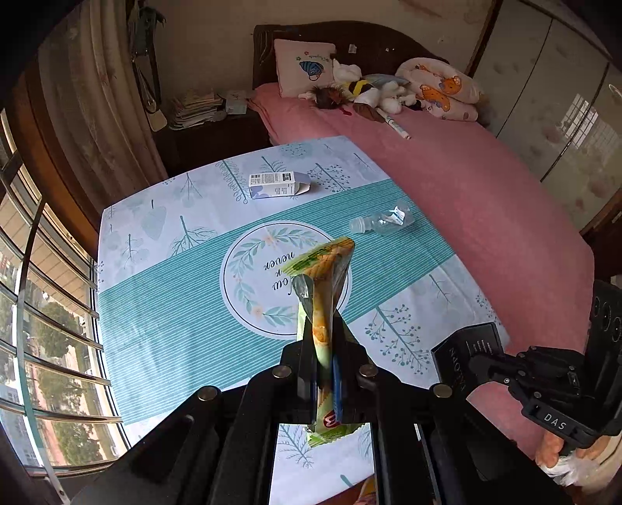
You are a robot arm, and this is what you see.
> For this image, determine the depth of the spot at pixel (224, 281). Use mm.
Roughly 343mm.
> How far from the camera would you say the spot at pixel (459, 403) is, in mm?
It's 62mm away.
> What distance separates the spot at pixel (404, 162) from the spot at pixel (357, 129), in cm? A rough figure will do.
Roughly 26cm in a straight line.
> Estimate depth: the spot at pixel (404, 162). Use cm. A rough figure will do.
Maybe 81cm.
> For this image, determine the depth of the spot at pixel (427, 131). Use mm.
Around 1040mm.
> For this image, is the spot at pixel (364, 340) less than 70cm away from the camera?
Yes
